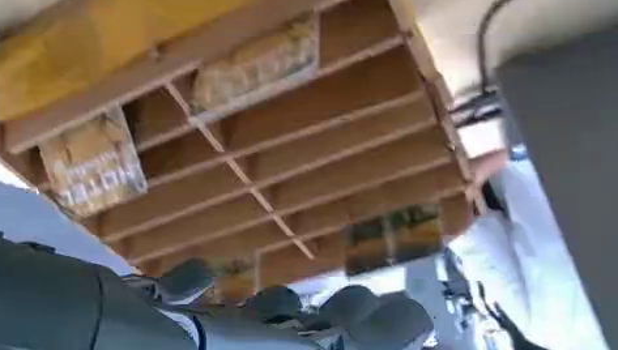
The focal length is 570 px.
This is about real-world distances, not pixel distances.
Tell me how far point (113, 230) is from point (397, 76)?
7.13 inches

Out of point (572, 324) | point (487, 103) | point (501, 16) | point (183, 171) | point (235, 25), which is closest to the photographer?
point (235, 25)

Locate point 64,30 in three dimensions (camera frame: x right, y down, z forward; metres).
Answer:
(-0.120, -0.071, 0.268)

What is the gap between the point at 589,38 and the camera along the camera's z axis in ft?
1.388

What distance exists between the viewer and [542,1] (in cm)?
38.1

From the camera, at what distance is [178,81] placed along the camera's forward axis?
24.6cm

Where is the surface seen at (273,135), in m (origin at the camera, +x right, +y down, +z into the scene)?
(-0.017, -0.019, 0.269)

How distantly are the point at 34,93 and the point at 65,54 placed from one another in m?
0.025

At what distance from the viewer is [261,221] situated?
31.8 cm

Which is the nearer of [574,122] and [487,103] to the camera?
[574,122]

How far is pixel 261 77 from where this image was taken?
0.206 meters

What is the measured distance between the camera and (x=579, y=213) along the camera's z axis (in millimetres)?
357

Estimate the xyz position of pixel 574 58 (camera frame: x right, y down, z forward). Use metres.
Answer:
(0.193, -0.086, 0.419)

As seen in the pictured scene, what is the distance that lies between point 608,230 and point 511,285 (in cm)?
78.4

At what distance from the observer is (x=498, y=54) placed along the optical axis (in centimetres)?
43.1

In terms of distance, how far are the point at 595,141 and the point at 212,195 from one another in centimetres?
25.3

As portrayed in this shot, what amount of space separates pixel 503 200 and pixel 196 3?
100.3 cm

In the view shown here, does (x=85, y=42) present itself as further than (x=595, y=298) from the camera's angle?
No

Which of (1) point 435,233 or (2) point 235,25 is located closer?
(2) point 235,25

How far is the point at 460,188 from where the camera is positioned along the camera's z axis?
0.302 metres

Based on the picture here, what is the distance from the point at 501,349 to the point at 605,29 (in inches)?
72.56

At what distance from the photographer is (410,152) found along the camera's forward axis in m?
0.290

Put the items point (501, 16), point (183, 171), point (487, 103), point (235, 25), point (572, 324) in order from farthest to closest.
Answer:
point (572, 324)
point (487, 103)
point (501, 16)
point (183, 171)
point (235, 25)
